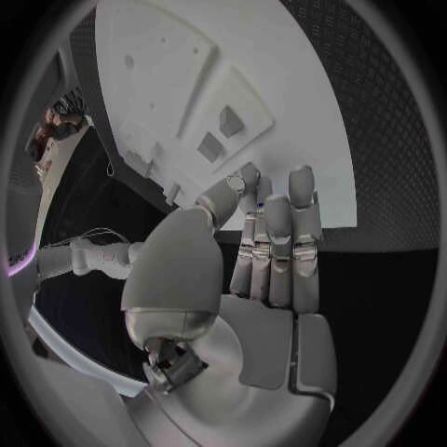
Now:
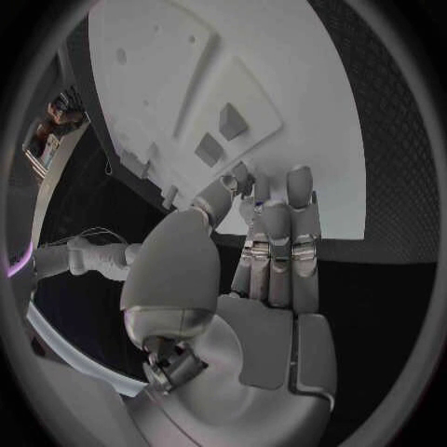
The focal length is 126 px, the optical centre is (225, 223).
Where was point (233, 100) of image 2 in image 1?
[231, 103]
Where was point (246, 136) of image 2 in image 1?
[243, 134]
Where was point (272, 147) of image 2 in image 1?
[266, 143]
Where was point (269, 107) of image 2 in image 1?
[262, 108]
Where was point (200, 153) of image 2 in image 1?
[202, 150]
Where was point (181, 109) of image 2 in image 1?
[184, 111]
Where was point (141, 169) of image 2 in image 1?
[144, 168]
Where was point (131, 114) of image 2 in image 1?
[137, 115]
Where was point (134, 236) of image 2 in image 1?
[135, 235]
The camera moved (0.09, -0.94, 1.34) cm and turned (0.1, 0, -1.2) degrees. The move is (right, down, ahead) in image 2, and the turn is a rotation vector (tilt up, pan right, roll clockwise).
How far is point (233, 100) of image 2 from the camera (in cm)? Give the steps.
Same point in image 1: (231, 103)
Lens distortion: small
Without the rotation = (231, 103) rotated by (-0.1, 0, 1.2) degrees = (233, 104)
Disparity in y = 104 - 100 = 4 px, too small to triangulate
Depth ≈ 7.4 cm
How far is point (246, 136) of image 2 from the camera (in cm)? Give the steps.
Same point in image 1: (243, 134)
Lens distortion: too large to triangulate
Depth ≈ 9.5 cm
